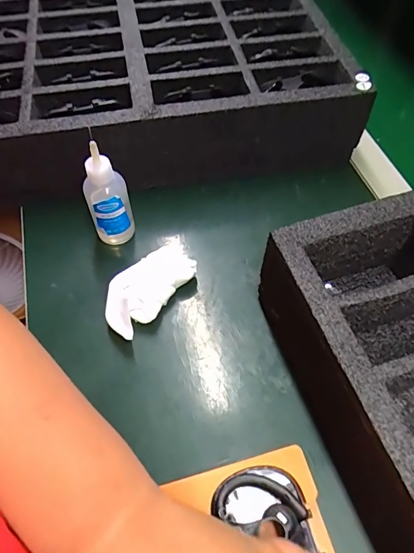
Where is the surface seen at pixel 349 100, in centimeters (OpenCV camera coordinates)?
(13.4, -16.5, 38.0)

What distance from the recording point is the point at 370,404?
21.9 centimetres

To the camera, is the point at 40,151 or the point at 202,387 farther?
the point at 40,151

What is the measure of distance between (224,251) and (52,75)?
0.238 meters

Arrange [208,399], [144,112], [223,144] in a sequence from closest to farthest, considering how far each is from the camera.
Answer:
[208,399] < [144,112] < [223,144]

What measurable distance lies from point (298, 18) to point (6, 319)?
18.00 inches

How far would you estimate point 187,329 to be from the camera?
13.09 inches

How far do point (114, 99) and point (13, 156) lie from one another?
0.104m

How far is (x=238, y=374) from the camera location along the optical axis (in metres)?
0.311

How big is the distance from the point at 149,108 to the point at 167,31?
0.164 m

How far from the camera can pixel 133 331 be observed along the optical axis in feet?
1.019

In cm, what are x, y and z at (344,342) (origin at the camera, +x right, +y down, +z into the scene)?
(8.1, 3.9, 23.8)

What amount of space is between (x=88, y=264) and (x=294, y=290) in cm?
19.9

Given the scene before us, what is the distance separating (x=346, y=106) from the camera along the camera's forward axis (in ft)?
1.259

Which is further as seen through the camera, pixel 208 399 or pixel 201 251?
pixel 201 251

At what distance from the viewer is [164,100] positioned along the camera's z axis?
1.224 ft

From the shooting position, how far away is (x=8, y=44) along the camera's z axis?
1.423ft

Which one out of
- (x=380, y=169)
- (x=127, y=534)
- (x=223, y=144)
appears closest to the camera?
(x=127, y=534)

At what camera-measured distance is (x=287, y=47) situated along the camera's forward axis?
1.407 ft

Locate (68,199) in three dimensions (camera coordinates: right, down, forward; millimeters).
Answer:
(-135, -75, 395)

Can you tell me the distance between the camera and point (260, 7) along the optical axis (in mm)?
493
